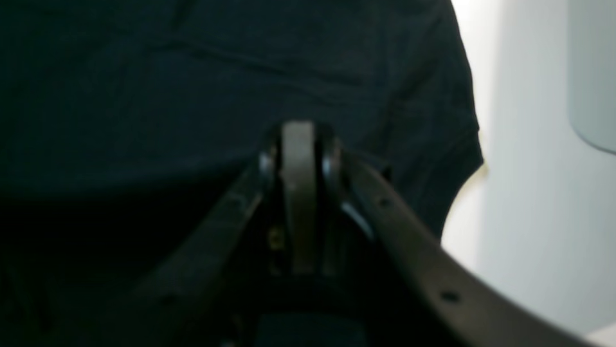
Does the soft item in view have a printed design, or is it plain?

It looks plain, with only seams or creases and no visible print.

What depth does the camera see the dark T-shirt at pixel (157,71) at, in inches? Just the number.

9.9

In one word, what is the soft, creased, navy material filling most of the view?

Fabric

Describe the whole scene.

A dark navy piece of fabric covers most of a white surface. A blurry dark gripper is in front of it, and part of a pale object with a rounded corner shows at the top right.

